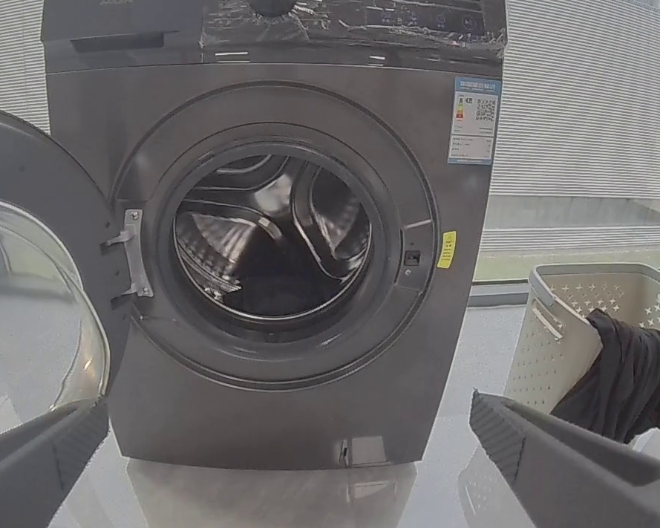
**How far back from the lens is the surface at (631, 240)?**
around 1.411 metres

**How far does the surface at (580, 28) lie from the point of view of this shot?**
around 0.999 metres

**In this image, is the surface at (337, 92) over 0.8 metres away from the camera? True or false?**
false

**Can you tell how far the surface at (424, 172) is from the camera?**
around 0.483 metres

**Has the surface at (168, 296) got more than 1 metre of space between it and the camera? True or false?**
false

**How far back from the lens is the surface at (500, 352)?**
around 1.110 metres

